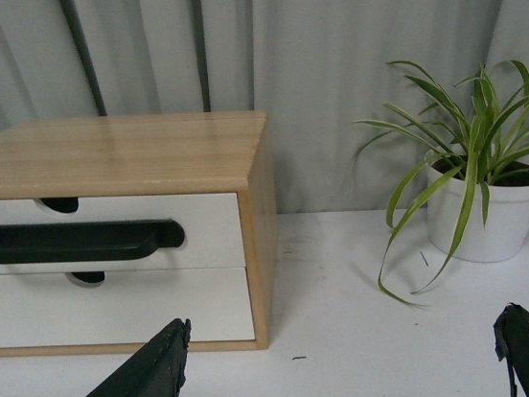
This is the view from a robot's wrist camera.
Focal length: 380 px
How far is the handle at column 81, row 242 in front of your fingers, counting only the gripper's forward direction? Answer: around 21 cm
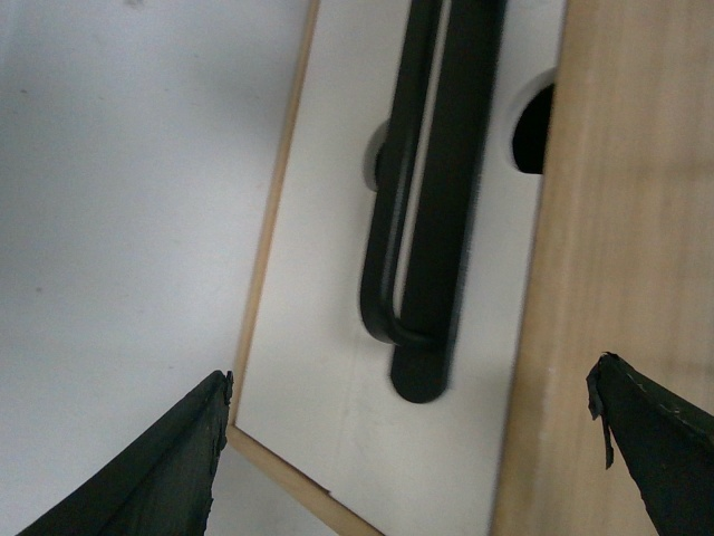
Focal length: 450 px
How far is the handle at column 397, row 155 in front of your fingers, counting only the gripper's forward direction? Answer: around 9 cm
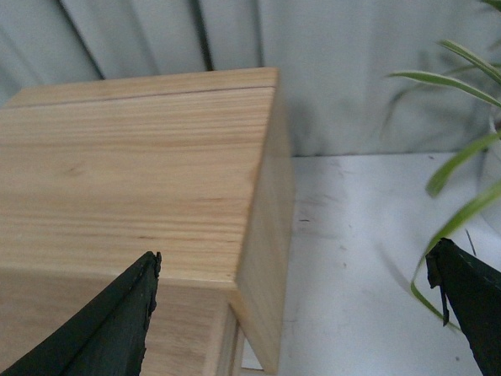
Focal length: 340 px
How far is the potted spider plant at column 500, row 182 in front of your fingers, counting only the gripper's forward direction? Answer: around 20 cm
